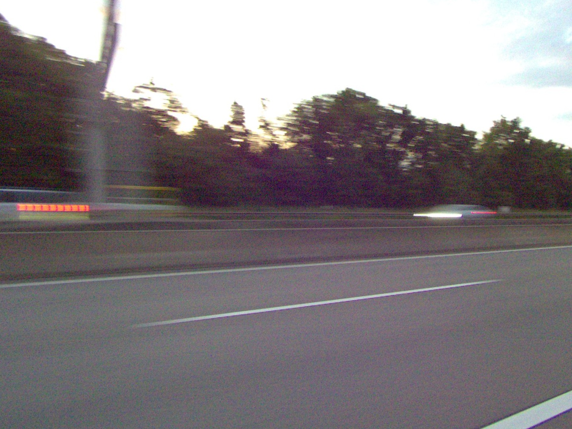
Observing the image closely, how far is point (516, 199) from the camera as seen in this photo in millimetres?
61742

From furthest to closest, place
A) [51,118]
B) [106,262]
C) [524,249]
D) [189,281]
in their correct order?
[51,118], [524,249], [106,262], [189,281]

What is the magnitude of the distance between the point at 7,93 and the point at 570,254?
3467cm

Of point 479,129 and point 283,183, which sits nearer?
point 283,183

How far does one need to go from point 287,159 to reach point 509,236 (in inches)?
1069

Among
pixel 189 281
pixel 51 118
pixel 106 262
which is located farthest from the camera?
pixel 51 118

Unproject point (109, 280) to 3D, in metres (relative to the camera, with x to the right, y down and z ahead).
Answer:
(-3.32, 1.19, 7.69)

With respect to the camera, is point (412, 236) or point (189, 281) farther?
point (412, 236)

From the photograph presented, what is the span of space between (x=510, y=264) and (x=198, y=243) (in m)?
8.19

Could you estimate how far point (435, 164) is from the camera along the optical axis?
161 feet

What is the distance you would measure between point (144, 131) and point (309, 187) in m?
16.5

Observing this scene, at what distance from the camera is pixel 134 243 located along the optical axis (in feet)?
29.0

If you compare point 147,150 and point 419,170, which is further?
point 419,170

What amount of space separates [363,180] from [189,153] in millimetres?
19402

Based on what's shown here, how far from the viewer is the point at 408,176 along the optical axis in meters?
47.1

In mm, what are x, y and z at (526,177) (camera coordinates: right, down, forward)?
(38752, -5678, 60167)

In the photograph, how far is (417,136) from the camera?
47.6m

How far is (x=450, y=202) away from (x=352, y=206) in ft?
56.3

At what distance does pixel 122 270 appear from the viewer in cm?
860

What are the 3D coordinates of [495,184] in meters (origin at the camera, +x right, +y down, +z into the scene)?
(31.86, -4.35, 57.16)

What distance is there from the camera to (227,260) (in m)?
9.64

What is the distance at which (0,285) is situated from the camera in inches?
286

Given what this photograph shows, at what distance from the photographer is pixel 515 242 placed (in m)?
15.0
